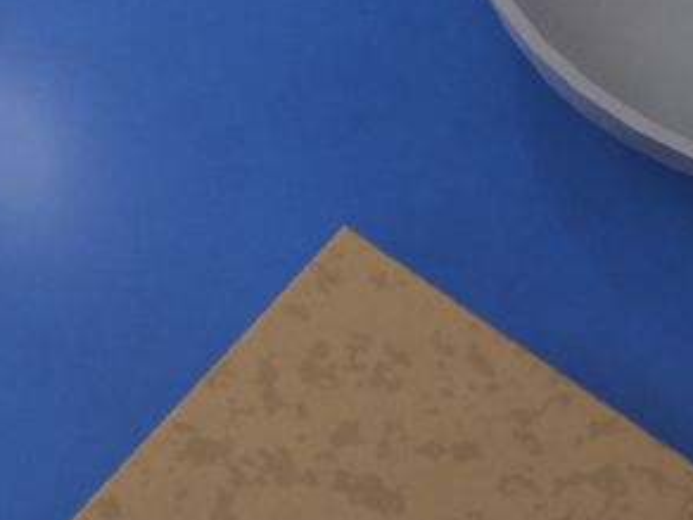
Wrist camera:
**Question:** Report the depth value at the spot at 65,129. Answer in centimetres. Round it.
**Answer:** approx. 17 cm

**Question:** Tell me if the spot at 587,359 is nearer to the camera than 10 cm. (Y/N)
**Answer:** N

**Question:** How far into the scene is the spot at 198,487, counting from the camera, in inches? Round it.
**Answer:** approx. 4 in

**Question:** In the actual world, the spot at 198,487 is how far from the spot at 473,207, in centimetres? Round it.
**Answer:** approx. 8 cm

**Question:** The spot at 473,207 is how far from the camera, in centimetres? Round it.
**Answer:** approx. 17 cm

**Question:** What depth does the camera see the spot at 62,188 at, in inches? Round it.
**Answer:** approx. 6 in

